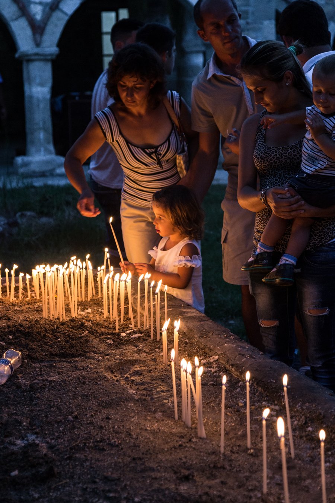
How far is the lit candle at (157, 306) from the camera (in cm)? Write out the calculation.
Edge pixels: (159, 281), (157, 340)
Real size ~ 31.8 cm
Size in pixels = sqrt((159 - 157)**2 + (340 - 281)**2) = 59 px
Focal length ~ 620 px
Distance = focal length * real size / size in pixels = 620 * 31.8 / 59 = 334.2 cm
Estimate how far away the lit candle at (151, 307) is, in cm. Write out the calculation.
Edge pixels: (151, 281), (151, 339)
Real size ~ 31.1 cm
Size in pixels = 339 - 281 = 58 px
Distance = focal length * real size / size in pixels = 620 * 31.1 / 58 = 332.4 cm
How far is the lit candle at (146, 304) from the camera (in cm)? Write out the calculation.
Edge pixels: (147, 272), (145, 328)
Real size ~ 31.4 cm
Size in pixels = sqrt((147 - 145)**2 + (328 - 272)**2) = 56 px
Distance = focal length * real size / size in pixels = 620 * 31.4 / 56 = 347.6 cm
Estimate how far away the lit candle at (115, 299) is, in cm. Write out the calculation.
Edge pixels: (117, 273), (116, 331)
Real size ~ 33.2 cm
Size in pixels = sqrt((117 - 116)**2 + (331 - 273)**2) = 58 px
Distance = focal length * real size / size in pixels = 620 * 33.2 / 58 = 354.9 cm
